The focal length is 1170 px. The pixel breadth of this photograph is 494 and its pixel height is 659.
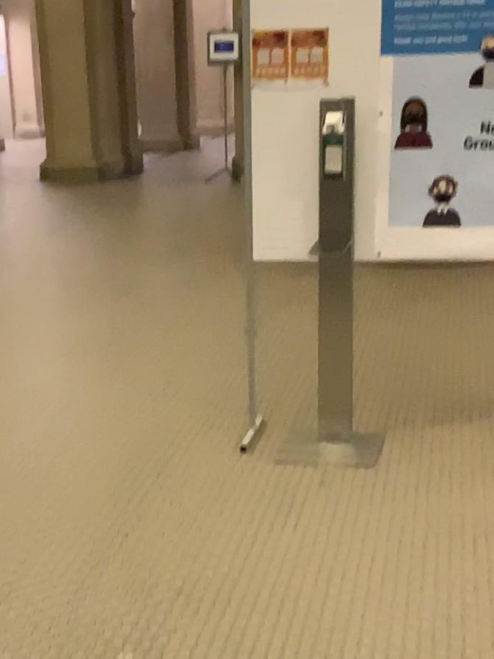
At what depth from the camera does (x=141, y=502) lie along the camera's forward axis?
4.13 m

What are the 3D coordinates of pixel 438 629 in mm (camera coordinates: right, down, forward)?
(536, 833, 3199)

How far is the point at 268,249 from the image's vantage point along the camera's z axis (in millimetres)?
4589

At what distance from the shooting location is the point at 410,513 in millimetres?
4049

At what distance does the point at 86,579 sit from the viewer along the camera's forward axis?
11.6 ft

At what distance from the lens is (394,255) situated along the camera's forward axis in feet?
14.8

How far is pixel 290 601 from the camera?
3375 millimetres

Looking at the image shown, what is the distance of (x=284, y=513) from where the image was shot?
404cm

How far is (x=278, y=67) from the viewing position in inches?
177

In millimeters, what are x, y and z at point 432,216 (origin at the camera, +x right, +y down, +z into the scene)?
(708, -425, 4532)

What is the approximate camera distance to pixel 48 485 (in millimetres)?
4265
